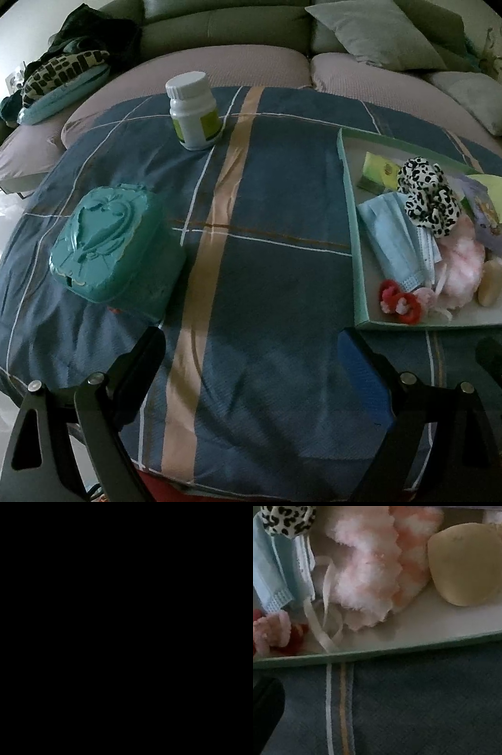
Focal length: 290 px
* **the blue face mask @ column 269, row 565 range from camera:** 0.188m
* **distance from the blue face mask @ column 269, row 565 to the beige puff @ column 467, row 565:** 0.131m
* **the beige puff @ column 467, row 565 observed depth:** 0.155m
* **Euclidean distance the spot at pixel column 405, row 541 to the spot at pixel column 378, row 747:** 0.123m
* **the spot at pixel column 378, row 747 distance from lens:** 0.158m
